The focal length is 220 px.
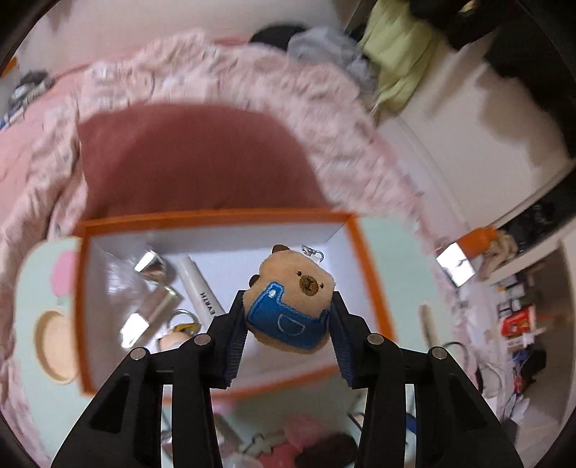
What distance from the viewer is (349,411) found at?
6.77 inches

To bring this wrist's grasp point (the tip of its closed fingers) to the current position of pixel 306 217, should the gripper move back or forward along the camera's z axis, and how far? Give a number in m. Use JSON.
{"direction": "forward", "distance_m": 0.062}

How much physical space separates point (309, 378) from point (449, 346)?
275mm

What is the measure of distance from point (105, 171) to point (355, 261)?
0.870 feet

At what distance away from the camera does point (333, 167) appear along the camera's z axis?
463 millimetres

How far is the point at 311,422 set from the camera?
0.158 m

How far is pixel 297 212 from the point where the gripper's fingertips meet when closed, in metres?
0.080

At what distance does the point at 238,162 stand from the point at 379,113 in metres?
0.836

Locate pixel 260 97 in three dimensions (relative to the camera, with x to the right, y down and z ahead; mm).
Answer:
(-64, -362, 468)

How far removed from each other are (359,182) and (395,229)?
207 millimetres

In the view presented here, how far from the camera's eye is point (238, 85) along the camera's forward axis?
490mm

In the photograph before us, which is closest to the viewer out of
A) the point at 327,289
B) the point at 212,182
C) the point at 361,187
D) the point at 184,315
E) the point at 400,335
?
the point at 327,289

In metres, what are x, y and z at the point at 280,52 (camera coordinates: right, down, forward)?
(-0.025, -0.797, 0.683)

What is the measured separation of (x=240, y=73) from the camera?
55.1cm

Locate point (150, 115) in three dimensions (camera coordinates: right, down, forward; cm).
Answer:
(-15.8, -14.5, 19.0)

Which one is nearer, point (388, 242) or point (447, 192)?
point (388, 242)

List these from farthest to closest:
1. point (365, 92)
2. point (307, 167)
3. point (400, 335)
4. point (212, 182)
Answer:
point (365, 92) > point (307, 167) > point (400, 335) > point (212, 182)

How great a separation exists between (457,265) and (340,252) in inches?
20.41

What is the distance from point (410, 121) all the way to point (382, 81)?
0.645ft

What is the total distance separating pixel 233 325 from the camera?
0.087 m

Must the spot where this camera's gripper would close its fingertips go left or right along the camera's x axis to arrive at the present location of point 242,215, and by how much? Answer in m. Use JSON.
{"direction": "left", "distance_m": 0.034}

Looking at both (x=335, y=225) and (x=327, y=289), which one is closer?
(x=327, y=289)

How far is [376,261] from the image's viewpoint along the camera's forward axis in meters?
0.273

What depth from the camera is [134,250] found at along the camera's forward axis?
162 mm

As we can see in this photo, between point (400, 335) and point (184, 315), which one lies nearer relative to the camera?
point (184, 315)

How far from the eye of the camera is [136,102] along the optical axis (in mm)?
421

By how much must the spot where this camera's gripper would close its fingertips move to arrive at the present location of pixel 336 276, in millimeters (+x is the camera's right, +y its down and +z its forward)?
(52, 2, 95)
